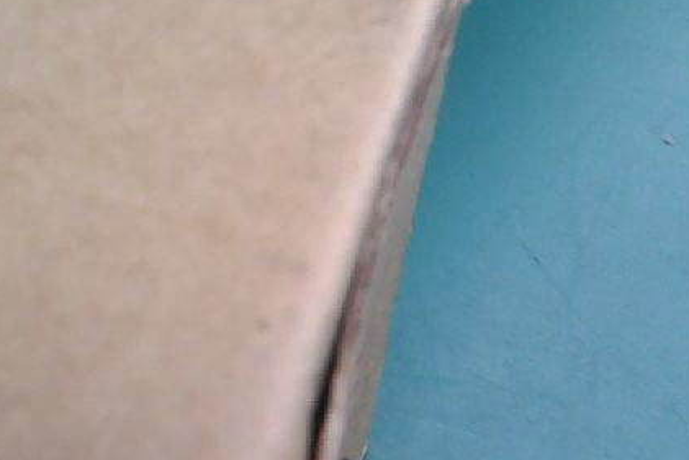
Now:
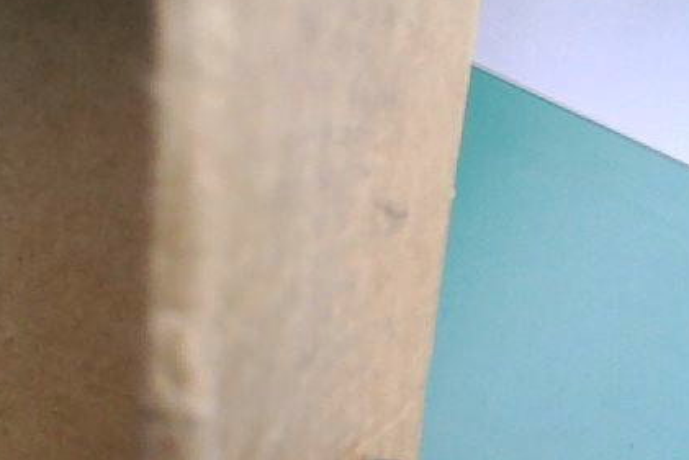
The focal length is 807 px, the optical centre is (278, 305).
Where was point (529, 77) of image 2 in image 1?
out of view
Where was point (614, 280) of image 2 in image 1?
out of view
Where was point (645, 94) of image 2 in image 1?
out of view
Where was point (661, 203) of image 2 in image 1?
out of view
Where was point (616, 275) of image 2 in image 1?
out of view
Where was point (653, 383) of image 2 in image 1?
out of view
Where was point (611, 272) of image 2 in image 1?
out of view
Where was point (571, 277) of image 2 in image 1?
out of view
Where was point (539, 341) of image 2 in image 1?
out of view
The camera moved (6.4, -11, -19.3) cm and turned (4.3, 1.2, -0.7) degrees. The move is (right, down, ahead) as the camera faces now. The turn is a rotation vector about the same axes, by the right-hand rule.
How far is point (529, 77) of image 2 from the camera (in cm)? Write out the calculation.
Same point in image 1: out of view, so can't triangulate
Estimated depth ≈ 61.5 cm
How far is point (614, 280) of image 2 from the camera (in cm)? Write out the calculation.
Same point in image 1: out of view, so can't triangulate
Estimated depth ≈ 53.3 cm
